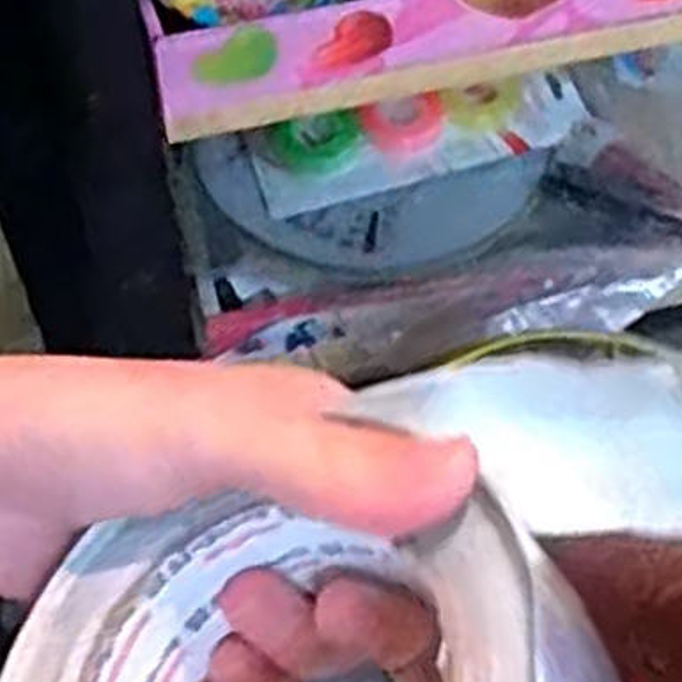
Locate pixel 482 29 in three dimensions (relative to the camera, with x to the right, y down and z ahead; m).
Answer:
(0.062, -0.135, 0.537)

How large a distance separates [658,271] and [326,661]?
21.29 inches

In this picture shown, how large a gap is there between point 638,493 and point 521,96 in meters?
0.583

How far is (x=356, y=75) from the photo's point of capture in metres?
0.541

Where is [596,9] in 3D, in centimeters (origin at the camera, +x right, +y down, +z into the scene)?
(11.2, -14.6, 54.5)

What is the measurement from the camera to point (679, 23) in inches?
22.56

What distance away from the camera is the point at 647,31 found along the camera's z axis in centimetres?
57.1

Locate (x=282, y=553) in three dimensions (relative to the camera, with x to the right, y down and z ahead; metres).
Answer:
(-0.012, 0.044, 0.264)

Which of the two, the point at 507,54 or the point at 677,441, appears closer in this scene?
the point at 677,441

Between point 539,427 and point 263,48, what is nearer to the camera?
point 539,427

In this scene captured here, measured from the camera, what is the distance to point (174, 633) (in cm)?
26.4

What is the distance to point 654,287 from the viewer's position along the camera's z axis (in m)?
0.778

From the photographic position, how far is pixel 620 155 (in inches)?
31.22

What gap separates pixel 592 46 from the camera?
1.861 ft

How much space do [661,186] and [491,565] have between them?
0.606 meters

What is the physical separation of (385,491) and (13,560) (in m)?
0.091

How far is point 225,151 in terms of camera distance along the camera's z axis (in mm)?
783

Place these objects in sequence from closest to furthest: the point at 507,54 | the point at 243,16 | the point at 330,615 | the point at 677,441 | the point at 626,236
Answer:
the point at 677,441, the point at 330,615, the point at 243,16, the point at 507,54, the point at 626,236

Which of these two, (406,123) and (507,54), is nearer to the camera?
(507,54)

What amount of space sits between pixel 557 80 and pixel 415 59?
0.304 m

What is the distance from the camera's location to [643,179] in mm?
785

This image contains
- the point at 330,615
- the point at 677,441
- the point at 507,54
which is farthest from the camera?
the point at 507,54

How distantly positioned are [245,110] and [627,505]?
0.331 metres
